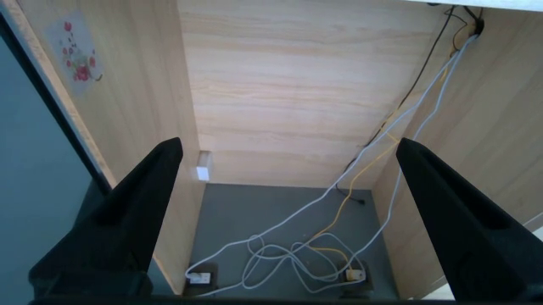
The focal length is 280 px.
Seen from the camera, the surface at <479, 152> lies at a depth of 70.3 cm.
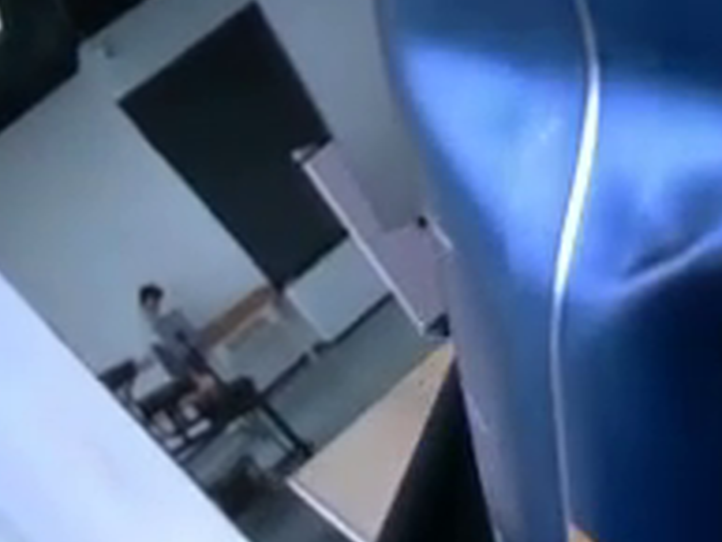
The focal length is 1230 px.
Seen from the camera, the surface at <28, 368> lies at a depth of 367.1 cm.
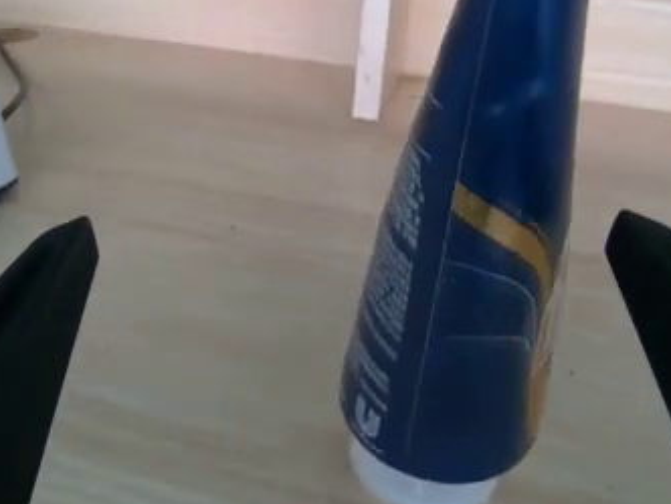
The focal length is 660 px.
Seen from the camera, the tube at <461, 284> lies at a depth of 13.4 cm.
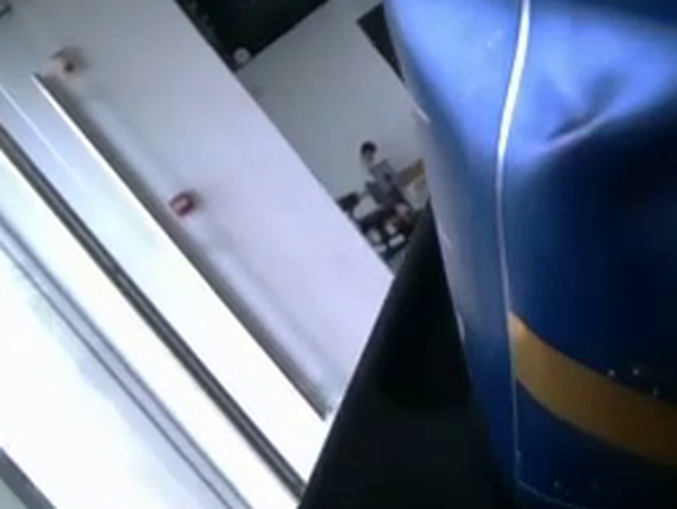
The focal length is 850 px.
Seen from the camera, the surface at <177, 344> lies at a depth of 363.6 cm.
